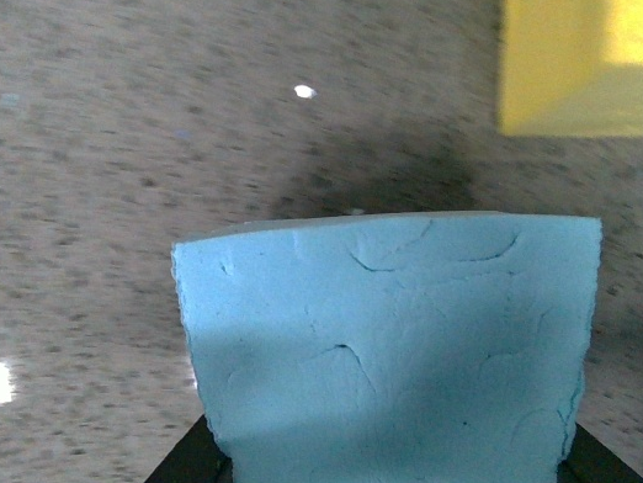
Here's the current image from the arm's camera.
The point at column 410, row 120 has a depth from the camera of 12.8cm.
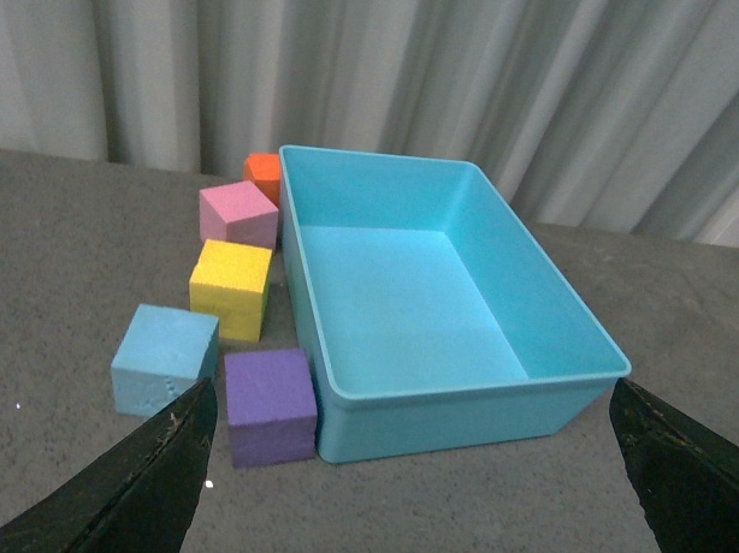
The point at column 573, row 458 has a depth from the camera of 40.9cm.
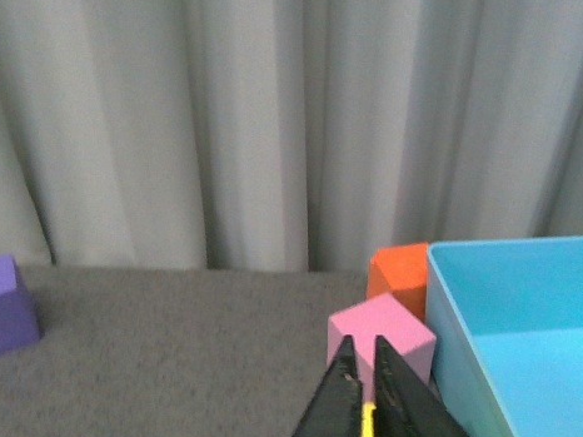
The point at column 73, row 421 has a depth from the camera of 38.3cm.
